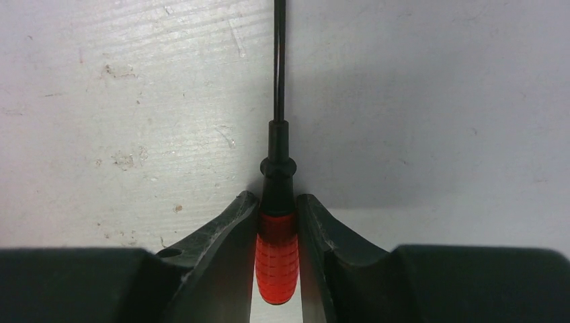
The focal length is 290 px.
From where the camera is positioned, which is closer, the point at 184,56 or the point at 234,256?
the point at 234,256

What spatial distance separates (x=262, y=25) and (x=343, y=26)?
3.2 cm

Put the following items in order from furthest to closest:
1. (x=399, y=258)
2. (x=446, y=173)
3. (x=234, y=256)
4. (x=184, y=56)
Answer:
(x=446, y=173) > (x=184, y=56) > (x=234, y=256) > (x=399, y=258)

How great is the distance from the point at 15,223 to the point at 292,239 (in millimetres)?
160

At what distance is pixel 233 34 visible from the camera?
11.6 centimetres

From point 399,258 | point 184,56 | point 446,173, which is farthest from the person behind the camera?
point 446,173

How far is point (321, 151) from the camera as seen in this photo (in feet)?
0.453

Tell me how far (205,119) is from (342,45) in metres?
0.067

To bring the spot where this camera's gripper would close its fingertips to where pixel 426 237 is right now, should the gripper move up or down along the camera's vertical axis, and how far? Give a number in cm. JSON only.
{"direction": "down", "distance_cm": 2.4}

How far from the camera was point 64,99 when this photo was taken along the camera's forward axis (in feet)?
0.429

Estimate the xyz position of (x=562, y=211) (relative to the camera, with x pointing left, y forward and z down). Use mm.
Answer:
(-145, 149, 26)

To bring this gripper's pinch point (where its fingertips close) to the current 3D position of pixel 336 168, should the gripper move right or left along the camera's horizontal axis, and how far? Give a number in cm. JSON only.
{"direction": "right", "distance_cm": 2.9}

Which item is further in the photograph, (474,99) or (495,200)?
(495,200)

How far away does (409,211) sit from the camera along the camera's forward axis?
152mm

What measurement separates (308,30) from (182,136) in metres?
0.073

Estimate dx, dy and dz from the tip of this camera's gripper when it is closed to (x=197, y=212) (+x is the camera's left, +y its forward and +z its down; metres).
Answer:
(0.043, 0.008, 0.009)

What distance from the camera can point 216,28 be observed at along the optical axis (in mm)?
115

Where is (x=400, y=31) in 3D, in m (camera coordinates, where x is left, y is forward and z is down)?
(-0.046, 0.113, -0.051)

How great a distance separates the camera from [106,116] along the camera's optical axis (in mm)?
134

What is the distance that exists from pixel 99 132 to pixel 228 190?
67mm

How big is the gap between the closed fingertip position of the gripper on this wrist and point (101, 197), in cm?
9.4

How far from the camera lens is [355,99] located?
0.415ft

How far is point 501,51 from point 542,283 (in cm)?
11.8

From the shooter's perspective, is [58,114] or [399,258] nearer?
[399,258]

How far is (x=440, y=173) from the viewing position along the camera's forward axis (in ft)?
0.464

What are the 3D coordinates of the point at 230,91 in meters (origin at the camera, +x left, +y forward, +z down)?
(0.023, 0.126, -0.030)

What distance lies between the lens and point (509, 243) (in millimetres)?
160
